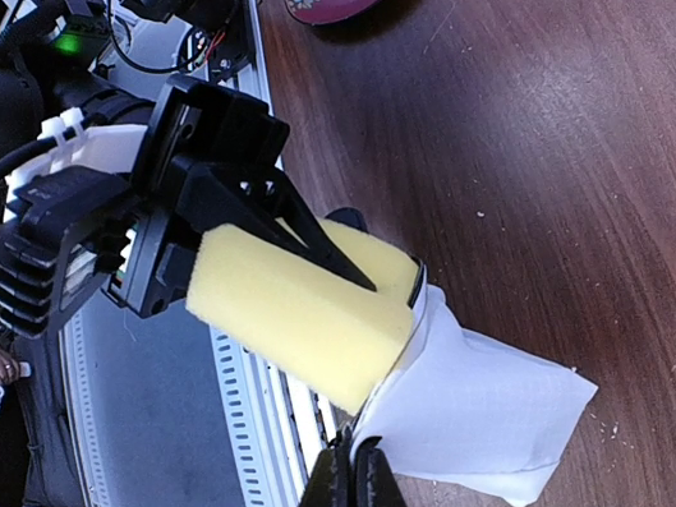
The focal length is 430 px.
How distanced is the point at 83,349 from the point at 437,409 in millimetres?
666

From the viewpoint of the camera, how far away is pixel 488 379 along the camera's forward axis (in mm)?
118

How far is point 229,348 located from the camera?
403 mm

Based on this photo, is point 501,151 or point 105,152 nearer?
point 105,152

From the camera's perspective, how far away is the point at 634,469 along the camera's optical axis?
0.20 m

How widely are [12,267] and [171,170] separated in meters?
0.08

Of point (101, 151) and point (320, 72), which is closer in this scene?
point (101, 151)

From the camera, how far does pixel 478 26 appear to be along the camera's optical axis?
29.7 cm

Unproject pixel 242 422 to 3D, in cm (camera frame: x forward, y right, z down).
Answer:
(38.5, -9.1, 16.0)

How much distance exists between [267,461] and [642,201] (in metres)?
0.36

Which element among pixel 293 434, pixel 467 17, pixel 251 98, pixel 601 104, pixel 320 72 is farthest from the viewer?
pixel 320 72

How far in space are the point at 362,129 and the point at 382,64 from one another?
0.06 m

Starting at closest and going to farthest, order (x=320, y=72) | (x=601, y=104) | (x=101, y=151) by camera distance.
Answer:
(x=101, y=151)
(x=601, y=104)
(x=320, y=72)

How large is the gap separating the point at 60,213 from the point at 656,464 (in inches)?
12.43

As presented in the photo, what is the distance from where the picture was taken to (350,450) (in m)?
0.09

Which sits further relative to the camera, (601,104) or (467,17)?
(467,17)

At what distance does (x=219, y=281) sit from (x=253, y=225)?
2.5 cm

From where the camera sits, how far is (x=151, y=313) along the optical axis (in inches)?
6.55

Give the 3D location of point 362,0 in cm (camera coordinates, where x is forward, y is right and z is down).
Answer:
(35.1, 2.2, -23.2)

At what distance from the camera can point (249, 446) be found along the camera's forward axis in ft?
1.24

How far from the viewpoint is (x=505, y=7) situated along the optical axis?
28.5 centimetres

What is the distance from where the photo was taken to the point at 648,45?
8.72 inches

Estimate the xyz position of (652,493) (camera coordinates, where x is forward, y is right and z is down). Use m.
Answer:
(0.194, 0.196, 0.154)
